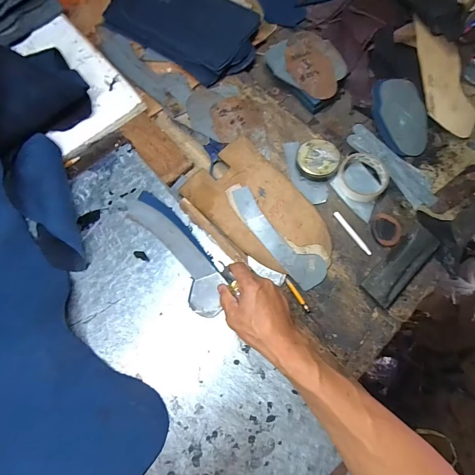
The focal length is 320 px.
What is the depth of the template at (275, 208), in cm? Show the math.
Opposite edges: (219, 154), (330, 264)
True size ≈ 26.5 cm
Apparent size = √((330 − 219)² + (264 − 154)²) = 156 px
Depth = focal length × true size ÷ apparent size = 320 × 26.5 ÷ 156 = 54.4 cm
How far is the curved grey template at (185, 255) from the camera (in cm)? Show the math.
Opposite edges: (137, 199), (215, 316)
True size ≈ 21.8 cm
Apparent size = √((215 − 137)² + (316 − 199)²) = 141 px
Depth = focal length × true size ÷ apparent size = 320 × 21.8 ÷ 141 = 49.5 cm
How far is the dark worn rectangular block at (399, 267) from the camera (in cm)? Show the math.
Opposite edges: (429, 232), (371, 298)
True size ≈ 14.2 cm
Apparent size = √((429 − 371)² + (298 − 232)²) = 88 px
Depth = focal length × true size ÷ apparent size = 320 × 14.2 ÷ 88 = 51.6 cm
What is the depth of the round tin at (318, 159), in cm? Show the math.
Opposite edges: (296, 159), (341, 159)
True size ≈ 8.1 cm
Apparent size = 341 − 296 = 45 px
Depth = focal length × true size ÷ apparent size = 320 × 8.1 ÷ 45 = 57.6 cm
